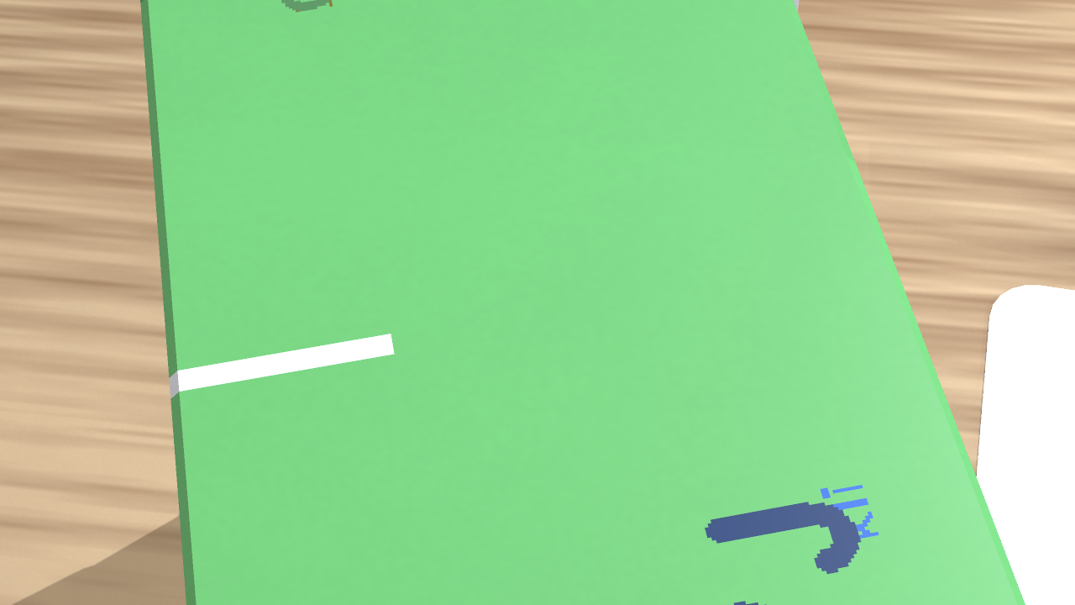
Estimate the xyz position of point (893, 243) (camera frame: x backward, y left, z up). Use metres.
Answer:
(-0.481, -0.097, 0.016)

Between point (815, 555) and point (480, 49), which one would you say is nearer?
point (815, 555)

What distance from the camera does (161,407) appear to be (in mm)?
458

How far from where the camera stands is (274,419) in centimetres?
12.9

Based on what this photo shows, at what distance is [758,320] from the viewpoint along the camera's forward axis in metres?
0.132

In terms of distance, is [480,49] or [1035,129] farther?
[1035,129]

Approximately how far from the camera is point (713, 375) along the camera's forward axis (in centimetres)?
13.0

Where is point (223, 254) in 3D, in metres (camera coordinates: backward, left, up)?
(-0.138, 0.025, 0.004)

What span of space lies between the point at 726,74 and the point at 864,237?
20 millimetres

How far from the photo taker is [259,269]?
137mm

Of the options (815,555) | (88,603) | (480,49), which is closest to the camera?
(815,555)

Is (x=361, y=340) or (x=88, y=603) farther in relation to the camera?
(x=88, y=603)

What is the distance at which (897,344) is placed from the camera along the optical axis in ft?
0.429

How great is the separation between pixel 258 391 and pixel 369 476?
0.037 ft

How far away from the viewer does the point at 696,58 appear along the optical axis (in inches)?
5.84

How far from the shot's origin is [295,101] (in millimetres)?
147

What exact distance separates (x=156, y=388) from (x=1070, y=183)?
0.844ft

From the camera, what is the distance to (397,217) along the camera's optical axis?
0.139 meters

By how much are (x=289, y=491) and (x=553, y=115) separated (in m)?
0.040

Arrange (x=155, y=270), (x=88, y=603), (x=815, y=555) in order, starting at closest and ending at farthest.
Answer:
1. (x=815, y=555)
2. (x=88, y=603)
3. (x=155, y=270)

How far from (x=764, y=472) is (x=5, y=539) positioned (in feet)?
1.145

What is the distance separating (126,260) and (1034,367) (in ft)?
0.809

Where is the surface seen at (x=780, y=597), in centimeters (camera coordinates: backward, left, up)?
(-11.9, -1.6, -2.0)
